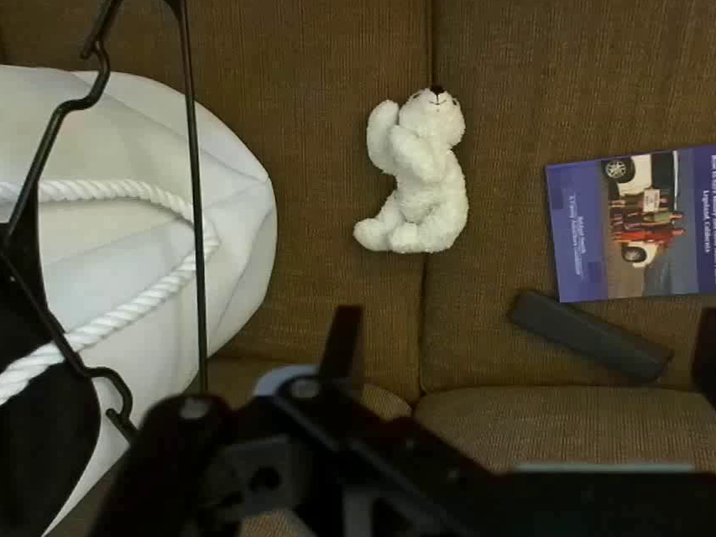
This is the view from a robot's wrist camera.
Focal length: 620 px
**How far does the point at column 498, row 198 lie from the point of view of this shot?
A) 132 cm
B) 66 cm**
B)

**The purple paperback book @ column 708, row 229 from the plush bear @ column 424, row 184, distance?
A) 29 cm
B) 9 cm
C) 16 cm**
A)

**Is the plush bear @ column 424, row 184 out past 30 cm from the camera?
A) Yes
B) No**
A)

**How far away from the viewer does the purple paperback book @ column 708, row 229 sit?
A) 29 cm
B) 60 cm
C) 122 cm
D) 14 cm**
B)

**Could you check which is nearer to the camera, the point at column 436, row 2 or the point at column 379, row 276?
A) the point at column 379, row 276
B) the point at column 436, row 2**
B)

**between the point at column 527, row 23 and the point at column 260, row 93 which is further from camera
A) the point at column 527, row 23
B) the point at column 260, row 93**
B)

**distance from camera to the point at column 227, row 258?
A) 61 cm
B) 105 cm
C) 20 cm
D) 35 cm**
A)

**Say how far the point at column 227, row 258 is from the point at column 436, row 2.
A) 63 cm
B) 34 cm**
B)

